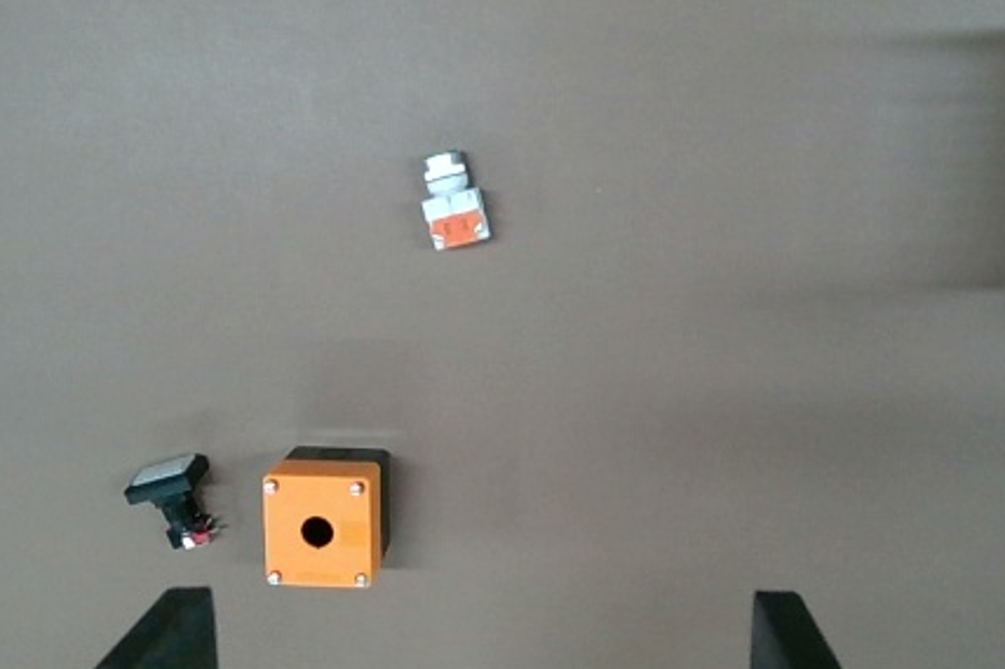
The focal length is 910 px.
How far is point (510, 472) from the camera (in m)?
0.65
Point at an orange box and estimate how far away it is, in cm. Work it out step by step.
Location: (327, 534)
Edge pixels: (264, 517), (388, 517)
Size in pixels = 388 − 264 = 124 px
True size ≈ 8.2 cm
Depth = focal length × true size / size in pixels = 910 × 8.2 / 124 = 60.2 cm
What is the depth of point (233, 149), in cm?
62.9
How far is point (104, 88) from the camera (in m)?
0.63
